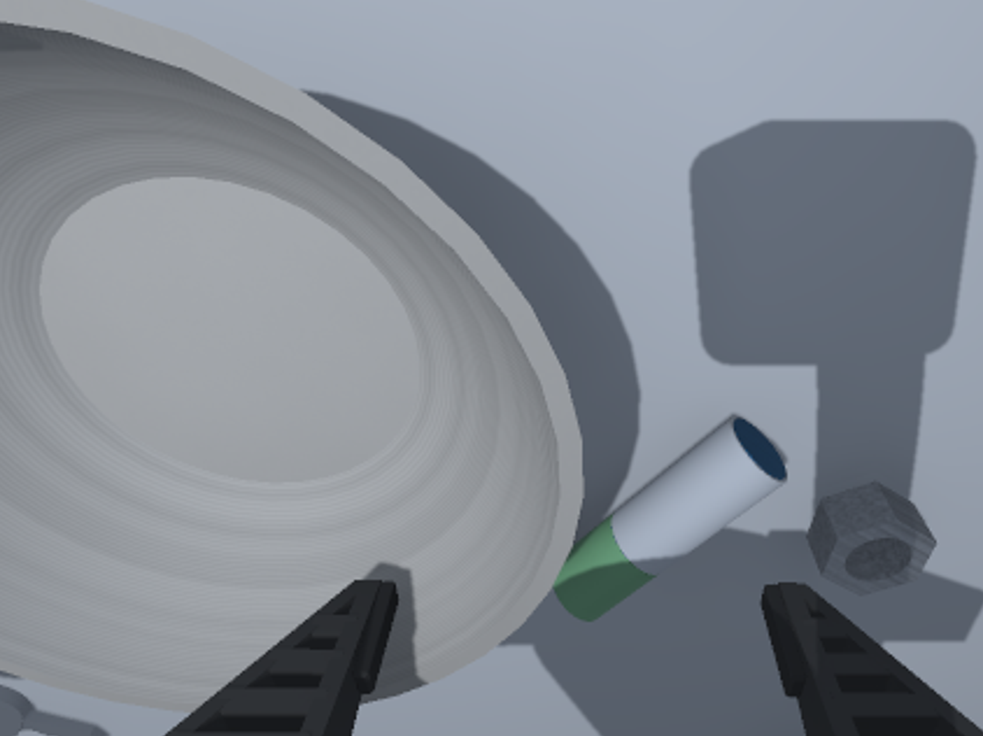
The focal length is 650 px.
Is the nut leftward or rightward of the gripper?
right

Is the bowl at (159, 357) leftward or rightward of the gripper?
left

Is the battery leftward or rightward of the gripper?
right

